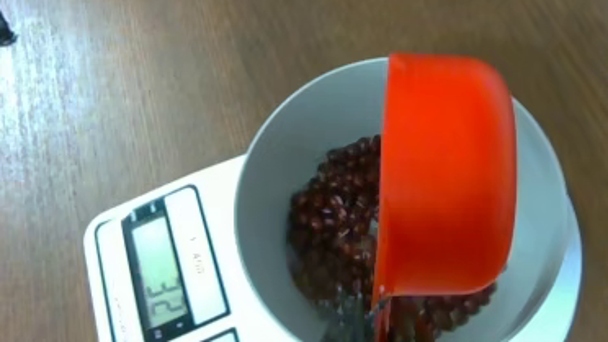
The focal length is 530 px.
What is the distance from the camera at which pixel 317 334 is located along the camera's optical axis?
0.189m

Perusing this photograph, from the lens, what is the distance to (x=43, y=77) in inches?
13.52

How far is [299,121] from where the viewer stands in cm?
21.8

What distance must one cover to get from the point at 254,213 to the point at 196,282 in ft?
0.220

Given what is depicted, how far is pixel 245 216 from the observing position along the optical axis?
0.661 feet

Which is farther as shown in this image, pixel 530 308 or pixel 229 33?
pixel 229 33

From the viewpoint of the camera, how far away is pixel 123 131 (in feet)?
1.047

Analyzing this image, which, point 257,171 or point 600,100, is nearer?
point 257,171

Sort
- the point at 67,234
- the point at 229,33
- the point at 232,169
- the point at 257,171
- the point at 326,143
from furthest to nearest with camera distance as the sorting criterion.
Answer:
1. the point at 229,33
2. the point at 67,234
3. the point at 232,169
4. the point at 326,143
5. the point at 257,171

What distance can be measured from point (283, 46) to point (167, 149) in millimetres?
91

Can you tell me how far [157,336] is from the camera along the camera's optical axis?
0.830 feet

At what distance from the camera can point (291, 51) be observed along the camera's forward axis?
32.3 cm

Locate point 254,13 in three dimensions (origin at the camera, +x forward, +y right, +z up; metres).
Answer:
(0.339, -0.031, 0.099)

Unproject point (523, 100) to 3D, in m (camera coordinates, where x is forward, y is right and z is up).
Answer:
(0.286, 0.125, 0.040)

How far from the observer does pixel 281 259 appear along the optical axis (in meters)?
0.220

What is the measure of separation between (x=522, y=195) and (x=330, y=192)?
0.264 ft

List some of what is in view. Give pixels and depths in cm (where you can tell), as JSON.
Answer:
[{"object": "orange-red scoop", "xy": [440, 175]}, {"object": "white scale", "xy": [164, 283], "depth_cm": 26.1}, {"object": "white bowl", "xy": [262, 171], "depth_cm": 21.0}]

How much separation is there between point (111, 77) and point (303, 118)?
167 millimetres
